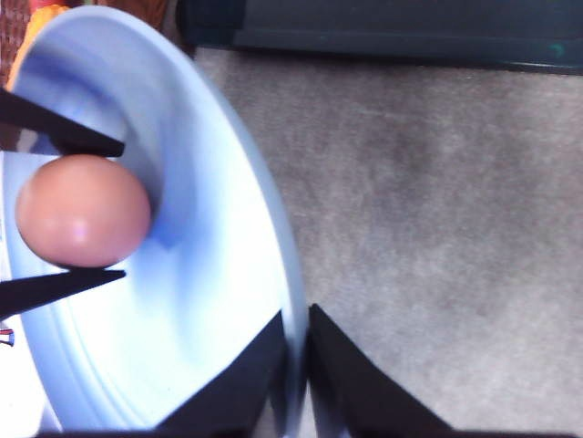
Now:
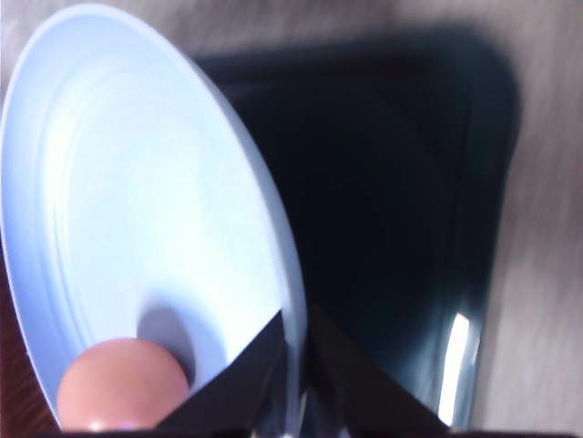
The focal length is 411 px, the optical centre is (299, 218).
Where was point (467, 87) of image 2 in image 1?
out of view
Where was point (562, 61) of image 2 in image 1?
out of view
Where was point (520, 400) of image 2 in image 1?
out of view
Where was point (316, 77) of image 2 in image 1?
out of view
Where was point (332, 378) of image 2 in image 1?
on the gripper
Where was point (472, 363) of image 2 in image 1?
out of view
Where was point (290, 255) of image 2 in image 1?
moved
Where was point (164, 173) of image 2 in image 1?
out of view
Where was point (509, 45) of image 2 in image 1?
out of view
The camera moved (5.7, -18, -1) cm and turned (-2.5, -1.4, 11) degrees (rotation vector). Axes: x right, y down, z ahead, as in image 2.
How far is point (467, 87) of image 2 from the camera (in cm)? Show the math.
Match in image 1: out of view, so can't triangulate
Depth ~ 12.2 cm
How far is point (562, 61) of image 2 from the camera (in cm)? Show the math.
Match in image 1: out of view, so can't triangulate
Depth ~ 11.3 cm
